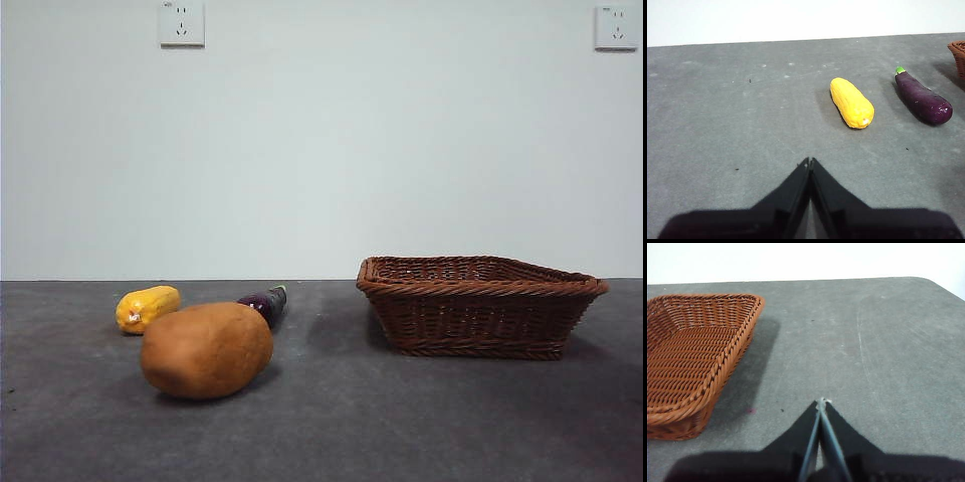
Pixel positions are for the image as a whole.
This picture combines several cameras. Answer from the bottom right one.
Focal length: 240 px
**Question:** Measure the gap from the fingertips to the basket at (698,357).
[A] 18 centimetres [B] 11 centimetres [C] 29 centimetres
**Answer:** [C]

